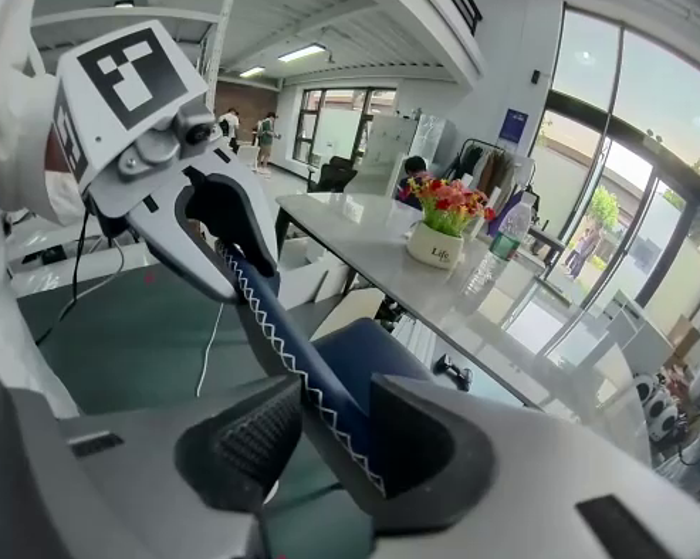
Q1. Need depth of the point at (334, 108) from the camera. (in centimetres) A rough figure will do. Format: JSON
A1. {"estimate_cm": 448}

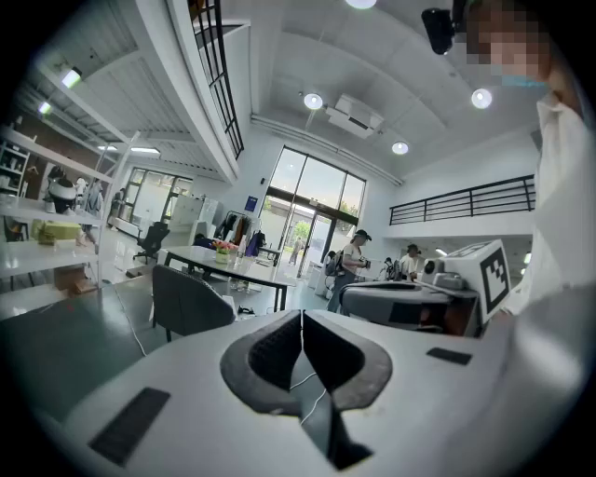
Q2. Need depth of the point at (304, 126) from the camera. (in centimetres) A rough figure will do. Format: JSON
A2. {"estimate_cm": 415}

